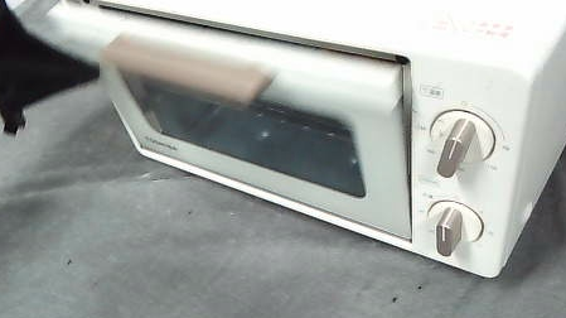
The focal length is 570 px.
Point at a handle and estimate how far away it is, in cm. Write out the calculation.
Pixel: (232, 81)
Opposite edges: (181, 87), (191, 49)
Apparent size = sqrt((191 - 181)**2 + (87 - 49)**2) = 39 px
Real size ~ 2.6 cm
Depth = focal length * real size / apparent size = 570 * 2.6 / 39 = 38.0 cm
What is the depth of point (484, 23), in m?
0.308
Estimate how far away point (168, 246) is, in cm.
53.2
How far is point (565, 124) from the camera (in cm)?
42.5
